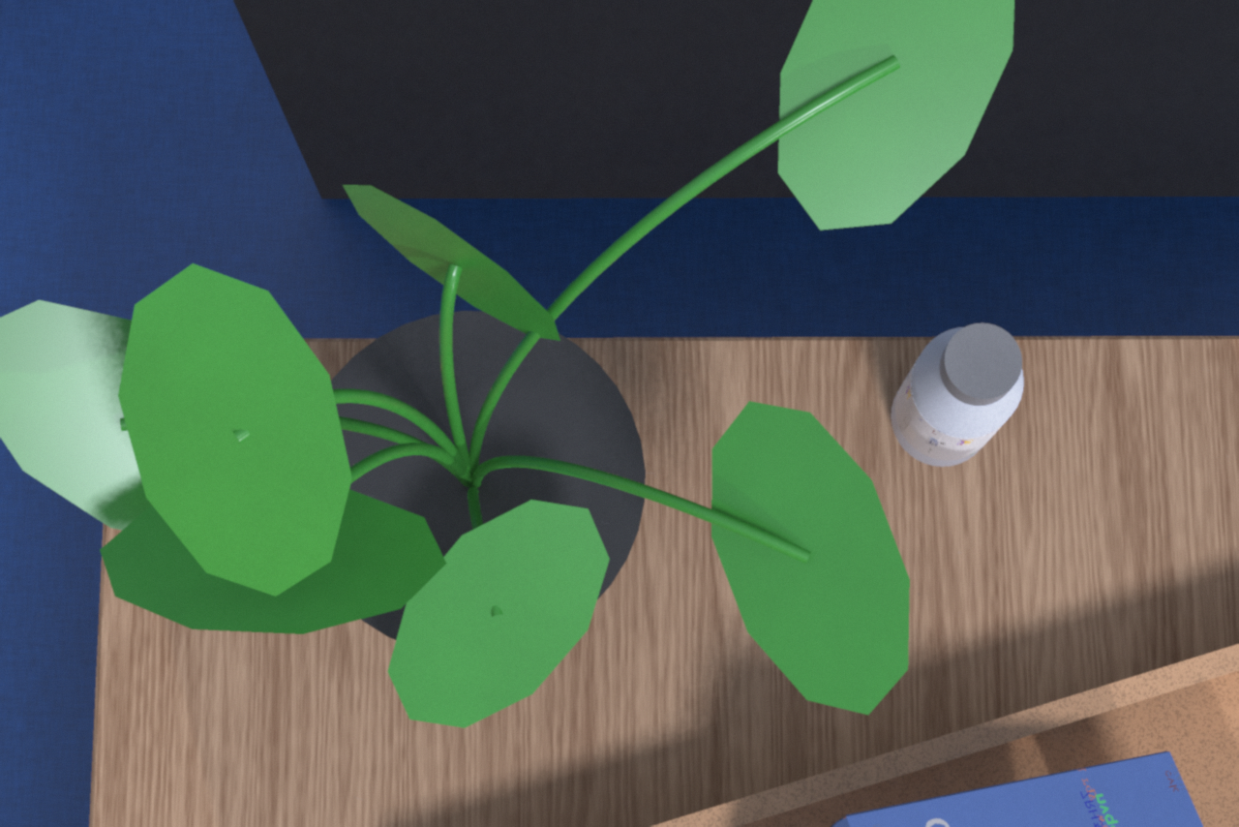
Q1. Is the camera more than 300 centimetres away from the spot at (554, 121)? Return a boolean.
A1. false

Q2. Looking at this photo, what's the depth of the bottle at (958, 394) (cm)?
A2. 82.2 centimetres

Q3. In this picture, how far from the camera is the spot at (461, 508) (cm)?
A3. 79.6 centimetres

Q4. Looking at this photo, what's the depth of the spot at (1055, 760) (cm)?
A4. 89.2 centimetres

